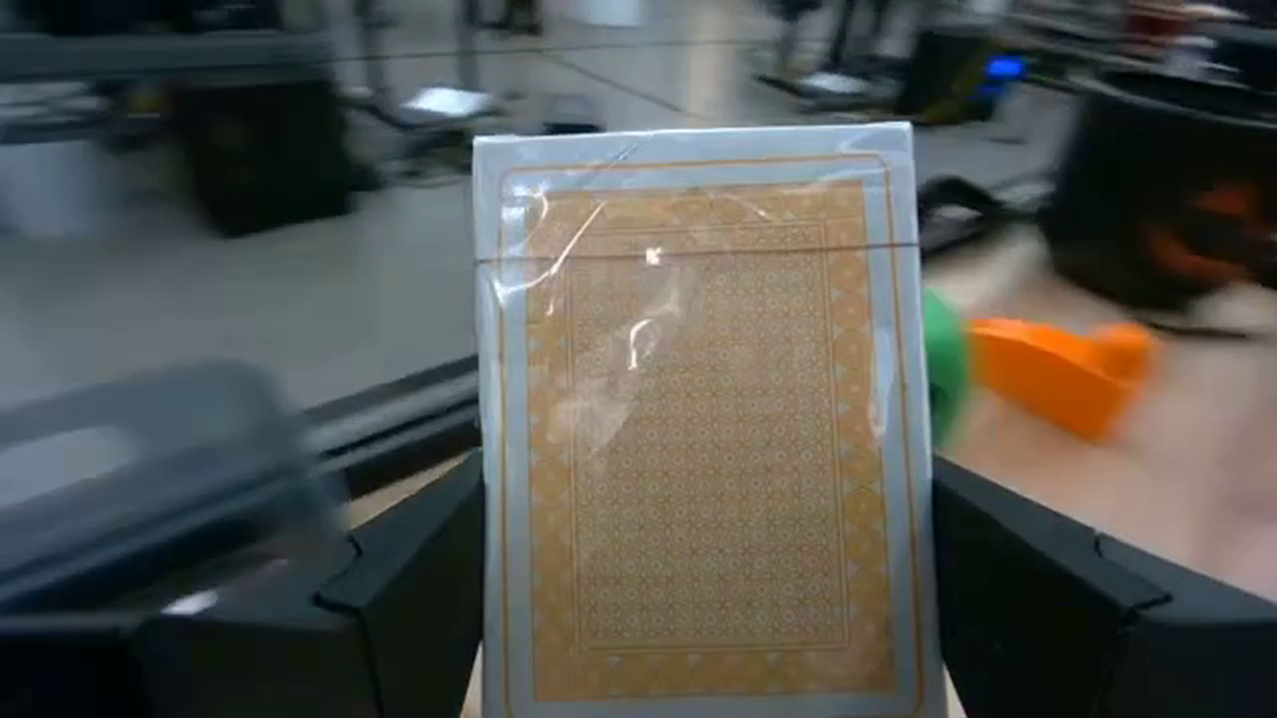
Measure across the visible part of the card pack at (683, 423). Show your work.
Actual size ≈ 6.3 cm
Edges: (482, 426), (925, 420)
Size in the image = √((925 - 482)² + (426 - 420)²) = 443 px
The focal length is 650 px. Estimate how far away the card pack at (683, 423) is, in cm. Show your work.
Distance = focal length × actual size / size in the image = 650 × 6.3 / 443 = 9.2 cm
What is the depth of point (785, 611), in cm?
8.9
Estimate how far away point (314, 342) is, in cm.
170.4
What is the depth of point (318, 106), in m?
2.036
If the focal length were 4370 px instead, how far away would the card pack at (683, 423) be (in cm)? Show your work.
Distance = focal length × actual size / size in the image = 4370 × 6.3 / 443 = 62.1 cm
